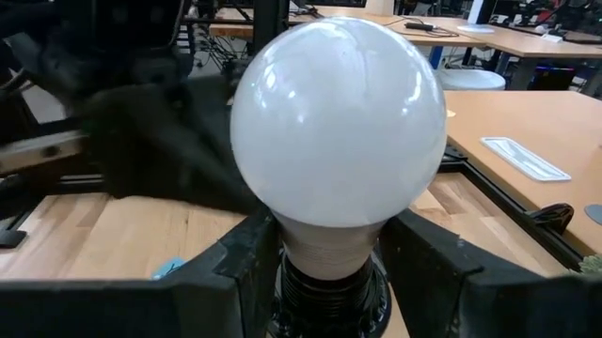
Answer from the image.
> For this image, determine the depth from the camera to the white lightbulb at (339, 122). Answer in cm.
6.3
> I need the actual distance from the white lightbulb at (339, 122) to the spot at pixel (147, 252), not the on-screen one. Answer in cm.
38.6
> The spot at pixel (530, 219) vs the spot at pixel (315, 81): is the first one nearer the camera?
no
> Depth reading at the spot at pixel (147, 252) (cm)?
37.4
